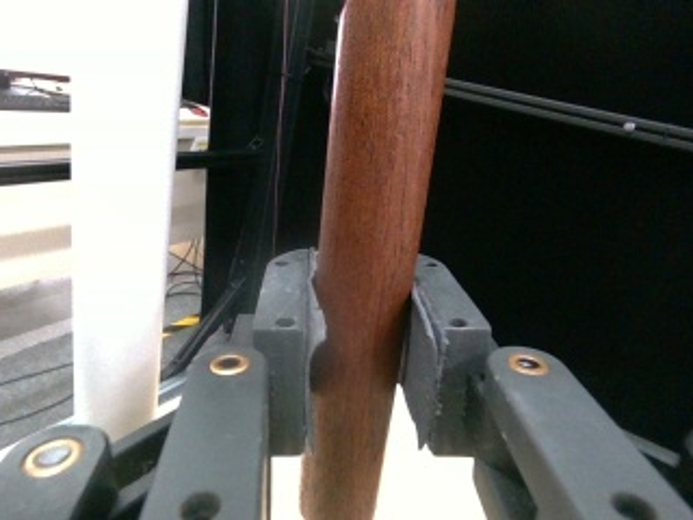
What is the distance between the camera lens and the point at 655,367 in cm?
109.4

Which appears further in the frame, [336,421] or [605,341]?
[605,341]

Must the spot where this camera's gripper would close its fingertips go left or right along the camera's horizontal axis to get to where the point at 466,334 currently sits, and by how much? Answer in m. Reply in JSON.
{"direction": "right", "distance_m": 0.020}

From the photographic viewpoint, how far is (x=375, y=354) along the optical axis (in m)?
0.093

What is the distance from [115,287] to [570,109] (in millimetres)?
1123

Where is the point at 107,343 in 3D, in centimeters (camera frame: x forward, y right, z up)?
(9.4, -5.0, -1.7)

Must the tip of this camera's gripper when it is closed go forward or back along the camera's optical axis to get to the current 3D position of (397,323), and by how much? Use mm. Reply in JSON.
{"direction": "back", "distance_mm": 20}

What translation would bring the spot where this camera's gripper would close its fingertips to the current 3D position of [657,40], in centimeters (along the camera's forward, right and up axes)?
(82.9, 59.0, 42.7)

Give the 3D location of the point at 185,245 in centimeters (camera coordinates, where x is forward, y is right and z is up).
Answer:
(200.0, -70.5, 6.1)

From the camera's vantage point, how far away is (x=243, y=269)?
5.037ft

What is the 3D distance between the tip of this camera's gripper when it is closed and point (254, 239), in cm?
141.2

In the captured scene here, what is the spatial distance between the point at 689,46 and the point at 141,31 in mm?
1134

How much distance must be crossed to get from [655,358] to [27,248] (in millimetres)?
1642

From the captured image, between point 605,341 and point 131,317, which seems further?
point 605,341

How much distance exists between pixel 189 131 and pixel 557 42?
111.3cm

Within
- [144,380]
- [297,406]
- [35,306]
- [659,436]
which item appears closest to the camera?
[297,406]

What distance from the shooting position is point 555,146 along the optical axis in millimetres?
1083

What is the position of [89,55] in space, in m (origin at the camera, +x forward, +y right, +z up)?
(0.074, -0.043, 0.034)

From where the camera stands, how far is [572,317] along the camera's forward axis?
45.71 inches

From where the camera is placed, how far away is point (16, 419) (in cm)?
116.0

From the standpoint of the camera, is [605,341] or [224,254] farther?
[224,254]

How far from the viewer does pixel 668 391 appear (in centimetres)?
109.3

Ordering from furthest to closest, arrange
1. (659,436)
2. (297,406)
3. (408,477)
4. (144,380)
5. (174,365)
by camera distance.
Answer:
(174,365)
(659,436)
(408,477)
(144,380)
(297,406)

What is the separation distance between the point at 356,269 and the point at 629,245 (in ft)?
3.753

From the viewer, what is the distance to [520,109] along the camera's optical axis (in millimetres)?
1080

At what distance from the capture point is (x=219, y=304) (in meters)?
1.513

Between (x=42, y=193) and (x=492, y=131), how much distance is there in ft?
4.038
